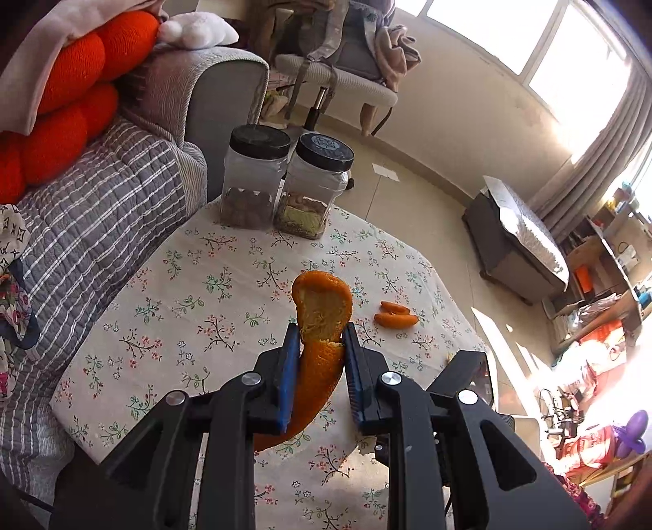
1. Looking at this photo, what's the depth of the floral tablecloth at <212, 285>? (Unit: m)
approximately 0.328 m
2. Need depth of point <447, 338> from the camera. (Unit: m)
approximately 0.419 m
3. What's the as-the-crow-flies distance from point <214, 79> to the floral tablecloth at <212, 285>? (Unit: m)
approximately 0.310 m
4. Depth reading at point <305, 453>? (Unit: m)
approximately 0.236 m
5. How far from point <175, 246> is point <447, 338>? (Unit: m)
approximately 0.495 m
6. how far point <305, 453> from point <282, 306>
(Unit: m)
approximately 0.200 m
7. Need depth of point <175, 246> from the camera. (Unit: m)
approximately 0.340 m
